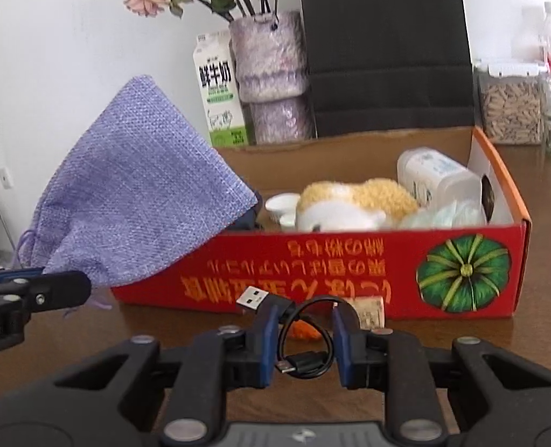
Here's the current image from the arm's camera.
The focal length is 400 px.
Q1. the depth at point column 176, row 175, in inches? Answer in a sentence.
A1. Point column 176, row 175 appears at a camera distance of 8.3 in.

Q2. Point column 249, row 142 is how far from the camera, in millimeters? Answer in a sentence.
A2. The range from the camera to point column 249, row 142 is 752 mm.

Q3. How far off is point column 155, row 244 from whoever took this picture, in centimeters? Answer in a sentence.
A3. Point column 155, row 244 is at a depth of 21.5 cm.

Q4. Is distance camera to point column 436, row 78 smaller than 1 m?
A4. Yes

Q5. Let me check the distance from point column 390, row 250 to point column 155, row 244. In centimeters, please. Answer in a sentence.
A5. The 3D distance between point column 390, row 250 and point column 155, row 244 comes to 13.5 cm.

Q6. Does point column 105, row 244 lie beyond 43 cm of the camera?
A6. No

